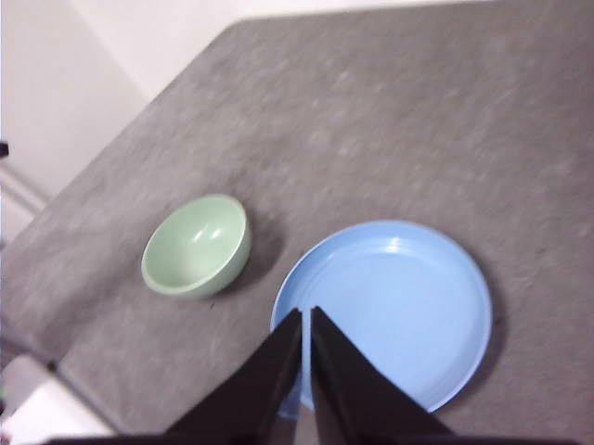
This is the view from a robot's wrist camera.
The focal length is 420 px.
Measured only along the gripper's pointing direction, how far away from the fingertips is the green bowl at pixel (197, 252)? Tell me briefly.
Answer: 387 mm from the fingertips.
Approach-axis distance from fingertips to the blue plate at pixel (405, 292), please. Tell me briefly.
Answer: 248 mm along the approach axis.
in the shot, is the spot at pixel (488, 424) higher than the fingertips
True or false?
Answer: False.
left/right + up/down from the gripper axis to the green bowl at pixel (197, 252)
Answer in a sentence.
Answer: Aligning the claw with the green bowl at pixel (197, 252) in the end effector's frame takes 139 mm to the left and 162 mm down.
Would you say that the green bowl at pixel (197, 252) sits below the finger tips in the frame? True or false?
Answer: False.
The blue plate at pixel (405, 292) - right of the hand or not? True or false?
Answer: True
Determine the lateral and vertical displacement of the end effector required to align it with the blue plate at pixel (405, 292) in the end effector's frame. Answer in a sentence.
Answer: The gripper should go 97 mm to the right and 139 mm down.
